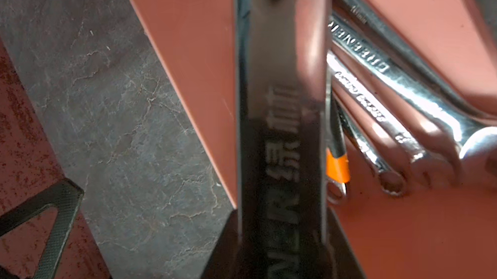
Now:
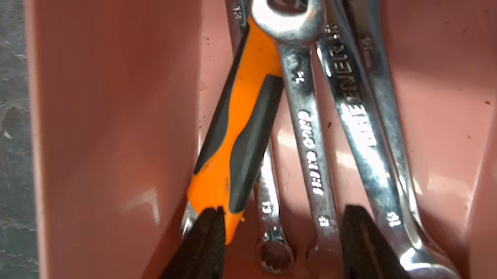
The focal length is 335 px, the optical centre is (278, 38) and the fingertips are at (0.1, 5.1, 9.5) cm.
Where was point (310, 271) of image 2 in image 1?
[423, 184]
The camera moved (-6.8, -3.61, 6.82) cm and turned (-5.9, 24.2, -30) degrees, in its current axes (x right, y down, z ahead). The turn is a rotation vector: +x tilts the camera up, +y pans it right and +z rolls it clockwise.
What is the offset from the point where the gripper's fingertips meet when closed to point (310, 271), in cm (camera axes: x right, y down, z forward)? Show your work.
Match in image 1: (423, 184)
Lens distortion: small
Corrected for the turn = (423, 184) rotated by (5.9, -24.2, 30) degrees = (202, 154)
Disparity in y = 154 - 271 = -117 px
Pixels from centre = 154 - 38 = 116 px
Depth = (focal length * move down - pixels from centre * move ahead) / disparity = (335 * (-3.61) - 116 * 6.82) / (-117) = (-1209.35 - 791.12) / (-117) = -2000.47 / (-117) = 17.1 cm
Right of the camera: about 1.7 cm
Down from the camera: about 11.1 cm
Offset = (right, down, depth) - fingertips = (1.7, 11.1, 17.1) - (0.1, 5.1, 9.5) = (1.6, 6.0, 7.6) cm
Would closing now pinch that exact spot? no
